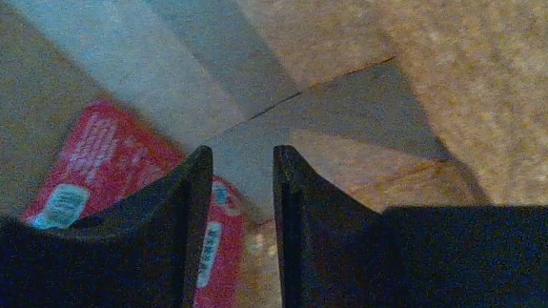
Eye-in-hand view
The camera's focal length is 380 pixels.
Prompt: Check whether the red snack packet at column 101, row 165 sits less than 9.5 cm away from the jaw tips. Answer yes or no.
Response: yes

